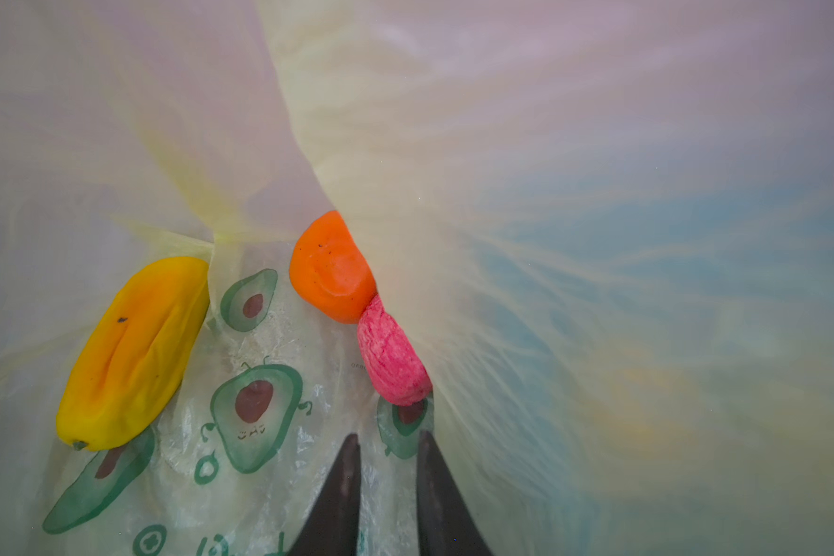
how far forward must the claw go to be level with the green fruit near (247, 296)
Roughly is fine. Spell it out. Answer: Sixteen centimetres.
I'd like the distance from the camera to the long yellow fruit near (125, 378). Roughly is fine. Spell it out. Answer: Nineteen centimetres.
The long yellow fruit near (125, 378) left of the gripper? Write 1 for yes and 0 for no. Answer: 1
Does the green fruit near (247, 296) appear on the left or right relative to the tool tip? Answer: Left.
